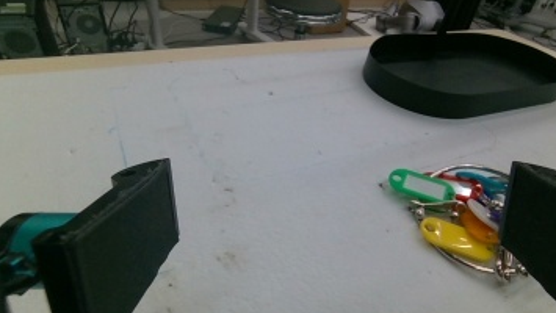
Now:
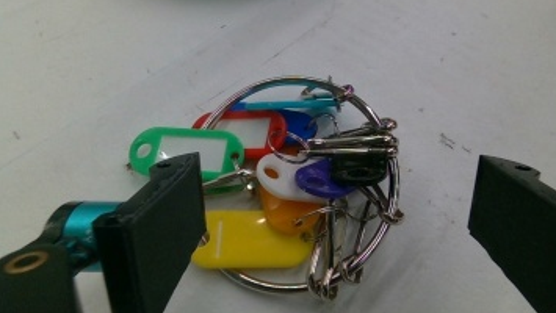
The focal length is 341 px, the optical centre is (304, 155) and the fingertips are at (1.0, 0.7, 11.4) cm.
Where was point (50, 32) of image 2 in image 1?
[331, 110]
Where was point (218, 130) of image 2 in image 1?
[441, 180]
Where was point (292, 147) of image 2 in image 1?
[484, 200]
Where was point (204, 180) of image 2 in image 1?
[431, 201]
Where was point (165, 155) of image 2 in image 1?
[408, 184]
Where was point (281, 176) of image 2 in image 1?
[481, 211]
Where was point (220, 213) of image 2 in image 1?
[437, 219]
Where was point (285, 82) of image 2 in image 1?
[476, 169]
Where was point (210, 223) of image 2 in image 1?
[432, 222]
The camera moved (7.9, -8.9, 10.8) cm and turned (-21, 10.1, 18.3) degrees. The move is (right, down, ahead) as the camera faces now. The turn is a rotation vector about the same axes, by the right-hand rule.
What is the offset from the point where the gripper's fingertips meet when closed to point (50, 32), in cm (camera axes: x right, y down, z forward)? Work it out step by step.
Match in image 1: (331, 110)
Lens distortion: small
Corrected for the turn = (331, 110) rotated by (21, -10.1, -18.3) degrees = (231, -26)
Parallax in x = 231 - 50 = 181 px
Pixels from centre = 231 - 304 = -73 px
Depth = (focal length * move right - pixels from centre * move ahead) / parallax = (341 * 7.9 - (-73) * 10.8) / 181 = (2693.9 - (-788.4)) / 181 = 3482.3 / 181 = 19.2 cm
Right of the camera = (x - centre x) * depth / focal length = (50 - 304) * 19.2 / 341 = -14.3 cm
Down from the camera = (y - centre y) * depth / focal length = (32 - 155) * 19.2 / 341 = -6.9 cm
From the fingertips = (right, down, depth) - fingertips = (-14.3, -6.9, 19.2) - (1.0, 0.7, 11.4) = (-15.3, -7.6, 7.8) cm
Between the fingers? no
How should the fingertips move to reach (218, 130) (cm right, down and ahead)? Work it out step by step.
Match in image 1: (441, 180)
Lens distortion: small
Corrected for the turn = (441, 180) rotated by (21, -10.1, -18.3) degrees = (362, 20)
Parallax in x = 362 - 218 = 144 px
Pixels from centre = 362 - 304 = 58 px
Depth = (focal length * move right - pixels from centre * move ahead) / parallax = (341 * 7.9 - 58 * 10.8) / 144 = (2693.9 - 626.4) / 144 = 2067.5 / 144 = 14.4 cm
Right of the camera = (x - centre x) * depth / focal length = (218 - 304) * 14.4 / 341 = -3.6 cm
Down from the camera = (y - centre y) * depth / focal length = (130 - 155) * 14.4 / 341 = -1.1 cm
From the fingertips = (right, down, depth) - fingertips = (-3.6, -1.1, 14.4) - (1.0, 0.7, 11.4) = (-4.6, -1.8, 3.0) cm
Between the fingers? no
